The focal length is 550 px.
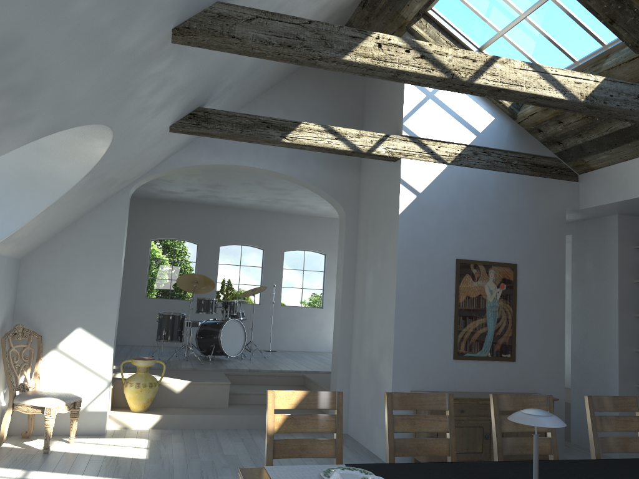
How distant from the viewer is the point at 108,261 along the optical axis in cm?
611

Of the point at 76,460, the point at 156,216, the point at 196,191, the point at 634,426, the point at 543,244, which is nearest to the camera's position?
the point at 634,426

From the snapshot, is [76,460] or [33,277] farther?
[33,277]

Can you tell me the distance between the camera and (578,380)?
684cm

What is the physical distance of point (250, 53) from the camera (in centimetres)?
357

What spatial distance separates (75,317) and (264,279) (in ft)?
19.6

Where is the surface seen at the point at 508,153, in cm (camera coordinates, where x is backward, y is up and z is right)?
(-616, 96, 211)

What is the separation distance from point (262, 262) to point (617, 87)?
8617 millimetres

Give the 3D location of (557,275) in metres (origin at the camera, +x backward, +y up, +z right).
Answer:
(-6.16, -0.41, 2.65)

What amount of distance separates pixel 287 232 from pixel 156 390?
19.6 feet

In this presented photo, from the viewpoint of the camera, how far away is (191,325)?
9740 millimetres

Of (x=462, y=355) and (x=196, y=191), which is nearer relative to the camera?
(x=462, y=355)

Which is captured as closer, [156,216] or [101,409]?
[101,409]

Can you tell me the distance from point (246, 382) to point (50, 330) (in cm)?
297

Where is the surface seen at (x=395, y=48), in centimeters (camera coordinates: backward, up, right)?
(-368, 127, 50)

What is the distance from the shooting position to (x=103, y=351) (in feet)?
19.7

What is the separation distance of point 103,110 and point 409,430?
2.88 metres

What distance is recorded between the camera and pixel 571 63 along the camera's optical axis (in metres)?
5.43

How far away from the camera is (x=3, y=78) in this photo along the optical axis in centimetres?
253

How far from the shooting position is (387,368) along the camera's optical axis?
18.6 feet

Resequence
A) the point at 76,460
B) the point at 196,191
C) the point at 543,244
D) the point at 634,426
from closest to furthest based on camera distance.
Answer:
the point at 634,426 < the point at 76,460 < the point at 543,244 < the point at 196,191

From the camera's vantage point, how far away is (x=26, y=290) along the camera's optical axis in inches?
231

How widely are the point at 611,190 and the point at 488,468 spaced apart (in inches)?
164
